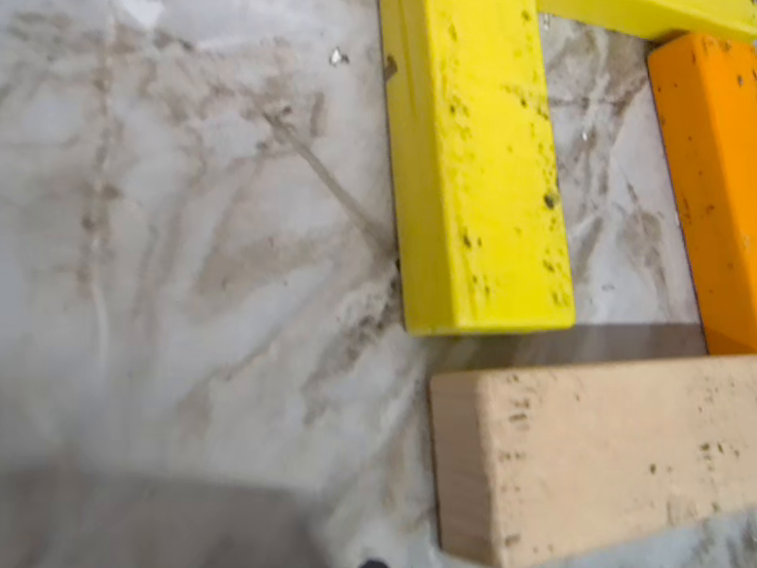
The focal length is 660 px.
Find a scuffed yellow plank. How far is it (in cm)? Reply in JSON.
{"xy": [468, 94], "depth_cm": 11.6}
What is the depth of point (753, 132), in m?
0.17
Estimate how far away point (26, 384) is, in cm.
8.6
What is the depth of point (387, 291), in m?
0.12
